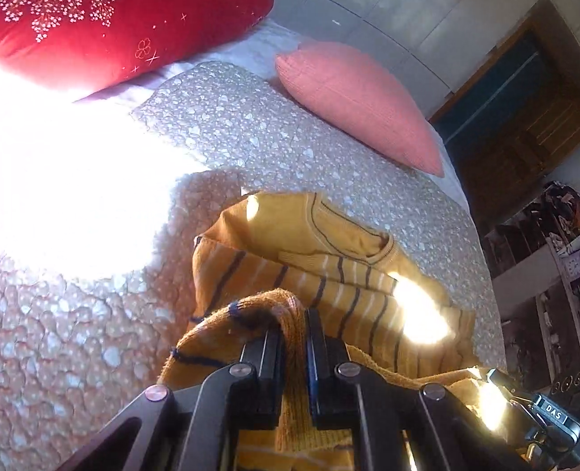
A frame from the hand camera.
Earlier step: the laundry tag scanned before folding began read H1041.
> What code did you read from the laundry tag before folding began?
H1041
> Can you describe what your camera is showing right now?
My dark gripper is holding part of a yellow striped garment that lies on a bed with a pebble-patterned cover, with red and pink pillows behind it and bright sunlight falling across the scene.
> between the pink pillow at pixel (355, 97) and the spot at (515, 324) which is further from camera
the spot at (515, 324)
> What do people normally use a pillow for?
It is used to support the head while resting or sleeping.
